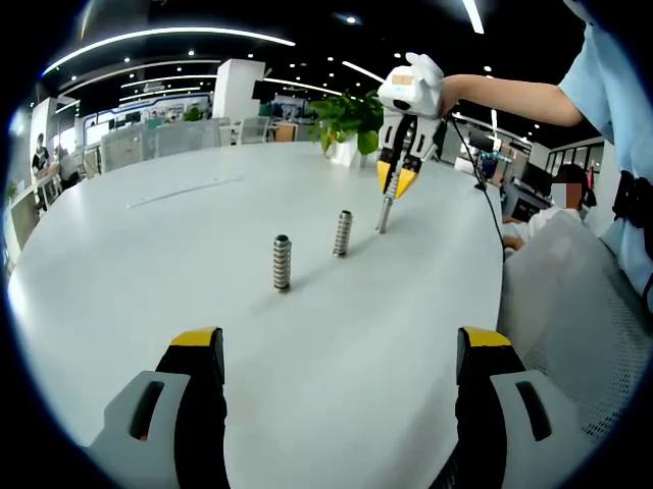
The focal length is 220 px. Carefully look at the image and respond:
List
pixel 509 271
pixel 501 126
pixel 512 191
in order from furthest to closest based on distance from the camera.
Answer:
pixel 501 126 → pixel 512 191 → pixel 509 271

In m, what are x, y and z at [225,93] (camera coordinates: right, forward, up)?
(-2.484, 3.620, 3.294)

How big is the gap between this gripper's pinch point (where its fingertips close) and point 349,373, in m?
0.05

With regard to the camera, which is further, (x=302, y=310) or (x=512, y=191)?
(x=512, y=191)

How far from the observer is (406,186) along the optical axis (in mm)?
289

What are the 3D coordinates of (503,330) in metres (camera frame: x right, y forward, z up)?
(0.228, 0.206, -0.126)

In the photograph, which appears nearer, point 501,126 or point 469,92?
point 469,92

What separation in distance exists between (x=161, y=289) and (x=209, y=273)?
0.198ft

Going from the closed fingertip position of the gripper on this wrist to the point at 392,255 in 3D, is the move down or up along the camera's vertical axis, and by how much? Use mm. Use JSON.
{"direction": "up", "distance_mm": 35}

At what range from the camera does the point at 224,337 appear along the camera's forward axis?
14.5cm

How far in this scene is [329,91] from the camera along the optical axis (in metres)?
5.33

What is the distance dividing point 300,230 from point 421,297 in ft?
0.62

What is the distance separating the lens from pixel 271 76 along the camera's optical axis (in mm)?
4764

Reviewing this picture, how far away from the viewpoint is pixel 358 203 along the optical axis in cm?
44.0

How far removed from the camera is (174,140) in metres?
0.74

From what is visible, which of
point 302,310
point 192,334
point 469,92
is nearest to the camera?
point 192,334

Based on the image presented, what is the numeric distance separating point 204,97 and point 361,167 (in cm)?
629.5

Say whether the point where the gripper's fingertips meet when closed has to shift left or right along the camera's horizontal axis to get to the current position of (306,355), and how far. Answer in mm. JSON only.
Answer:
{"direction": "left", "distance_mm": 26}

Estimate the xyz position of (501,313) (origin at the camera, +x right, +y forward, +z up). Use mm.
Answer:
(243, 232, -110)

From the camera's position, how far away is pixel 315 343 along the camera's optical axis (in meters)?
0.16

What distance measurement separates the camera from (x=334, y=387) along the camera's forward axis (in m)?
0.13

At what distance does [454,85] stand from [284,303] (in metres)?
0.37

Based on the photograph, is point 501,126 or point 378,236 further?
point 501,126

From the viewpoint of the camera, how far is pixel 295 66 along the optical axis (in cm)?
444.2

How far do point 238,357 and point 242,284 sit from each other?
0.269ft

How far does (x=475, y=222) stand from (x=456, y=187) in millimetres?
417

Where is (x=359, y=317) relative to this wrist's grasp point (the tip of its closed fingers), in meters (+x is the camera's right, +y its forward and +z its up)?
(0.019, 0.074, -0.015)
